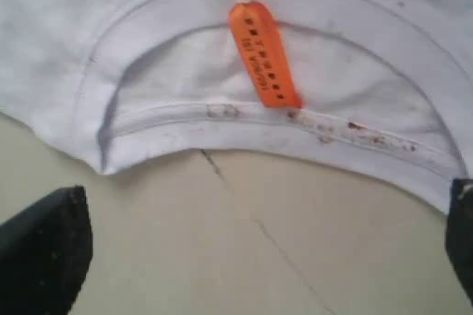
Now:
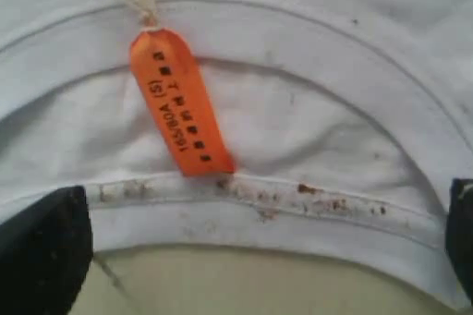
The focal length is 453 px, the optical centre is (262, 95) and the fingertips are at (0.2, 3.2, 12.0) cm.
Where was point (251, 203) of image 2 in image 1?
[313, 131]
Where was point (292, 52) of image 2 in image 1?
[350, 23]
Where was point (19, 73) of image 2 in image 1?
[152, 23]
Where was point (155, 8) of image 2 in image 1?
out of view
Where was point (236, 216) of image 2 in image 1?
[302, 138]
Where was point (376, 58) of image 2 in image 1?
[416, 34]
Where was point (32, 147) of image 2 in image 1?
[162, 74]
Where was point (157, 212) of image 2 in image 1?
[246, 128]
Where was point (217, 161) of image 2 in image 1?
[289, 99]
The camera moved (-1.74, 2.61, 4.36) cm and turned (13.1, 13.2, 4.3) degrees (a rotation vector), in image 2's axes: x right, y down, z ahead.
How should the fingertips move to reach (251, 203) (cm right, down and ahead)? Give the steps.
Same point in image 1: (313, 131)
Lens distortion: small
With the camera's turn undone = (313, 131) rotated by (-13.1, -13.2, -4.3) degrees = (214, 239)
Shift in x = 214 - 251 = -37 px
Pixels from centre = 214 - 262 = -48 px
Depth = (focal length * move right - pixels from centre * move ahead) / shift = (453 * (-1.74) - (-48) * 4.36) / (-37) = (-788.22 - (-209.28)) / (-37) = -578.94 / (-37) = 15.6 cm
Right of the camera = (x - centre x) * depth / focal length = (251 - 262) * 15.6 / 453 = -0.4 cm
Down from the camera = (y - centre y) * depth / focal length = (203 - 95) * 15.6 / 453 = 3.7 cm
From the fingertips = (right, down, depth) - fingertips = (-0.4, 3.7, 15.6) - (0.2, 3.2, 12.0) = (-0.6, 0.5, 3.6) cm
Between the fingers? no
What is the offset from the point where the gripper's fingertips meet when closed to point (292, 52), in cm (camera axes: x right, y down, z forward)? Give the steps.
Same point in image 1: (350, 23)
Lens distortion: small
With the camera's turn undone = (350, 23) rotated by (-13.1, -13.2, -4.3) degrees = (242, 126)
Shift in y = 126 - 52 = 74 px
Pixels from centre = 126 - 95 = 31 px
Depth = (focal length * move down - pixels from centre * move ahead) / shift = (453 * 2.61 - 31 * 4.36) / 74 = (1182.33 - 135.16) / 74 = 1047.17 / 74 = 14.2 cm
Right of the camera = (x - centre x) * depth / focal length = (292 - 262) * 14.2 / 453 = 0.9 cm
Down from the camera = (y - centre y) * depth / focal length = (52 - 95) * 14.2 / 453 = -1.3 cm
From the fingertips = (right, down, depth) - fingertips = (0.9, -1.3, 14.2) - (0.2, 3.2, 12.0) = (0.7, -4.5, 2.2) cm
Between the fingers? no
